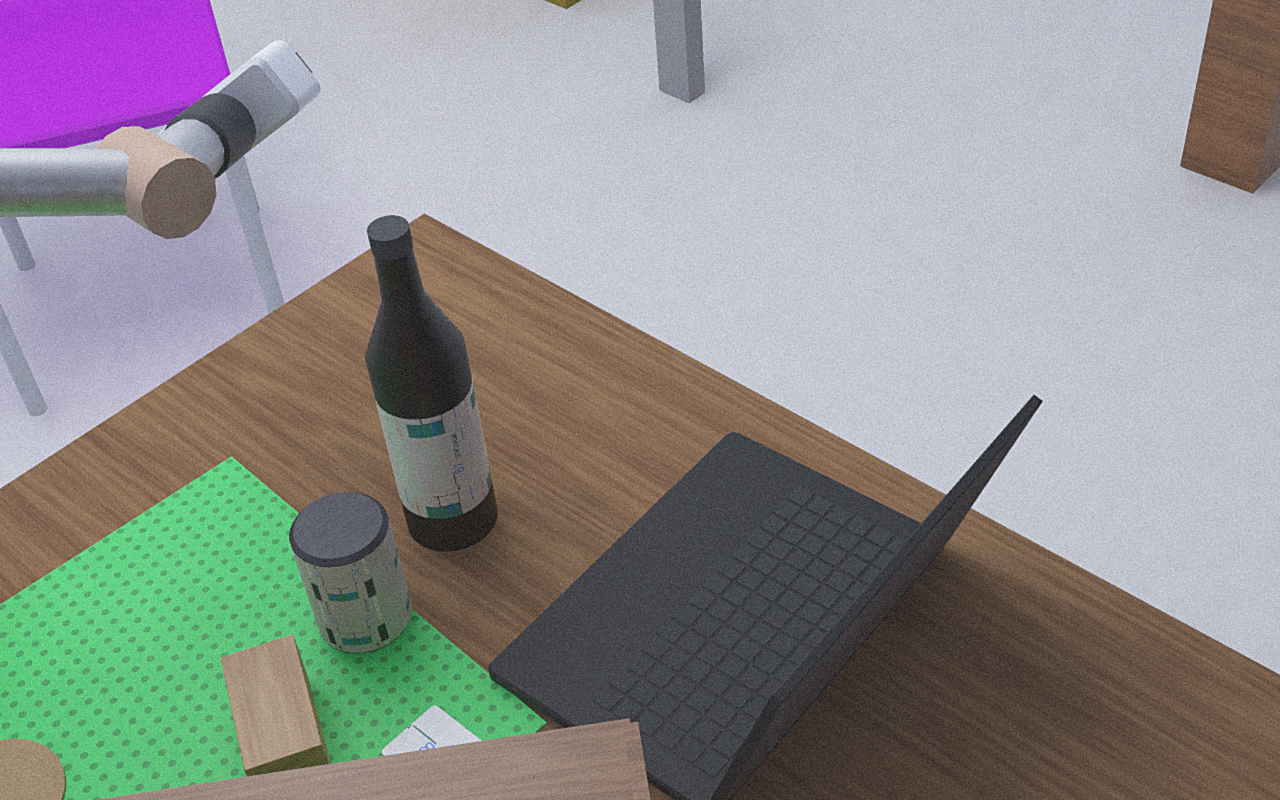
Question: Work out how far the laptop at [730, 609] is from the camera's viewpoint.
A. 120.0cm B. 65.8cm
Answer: A

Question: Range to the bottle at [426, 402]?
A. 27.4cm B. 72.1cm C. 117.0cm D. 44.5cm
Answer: C

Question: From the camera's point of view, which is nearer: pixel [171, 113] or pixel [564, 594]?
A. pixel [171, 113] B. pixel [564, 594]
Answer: B

